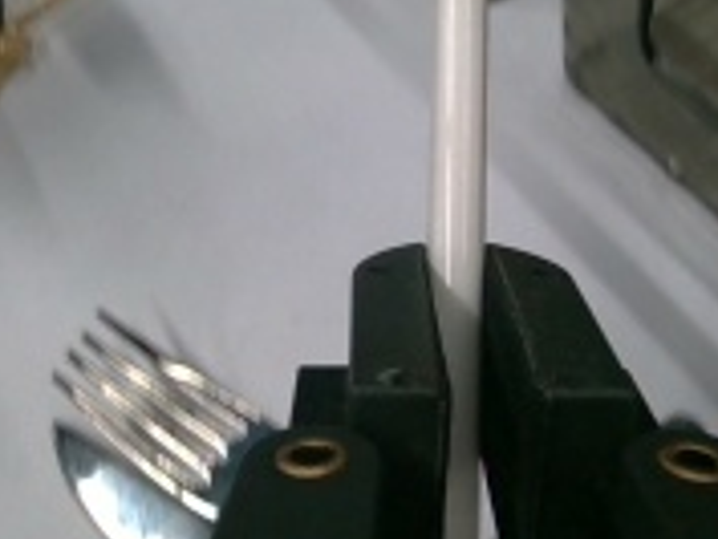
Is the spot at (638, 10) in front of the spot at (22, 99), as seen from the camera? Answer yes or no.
Yes

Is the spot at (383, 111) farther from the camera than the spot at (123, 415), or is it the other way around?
The spot at (383, 111)

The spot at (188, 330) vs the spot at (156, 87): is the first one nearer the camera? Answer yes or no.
Yes

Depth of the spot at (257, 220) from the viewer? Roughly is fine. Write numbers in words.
Twenty-three centimetres

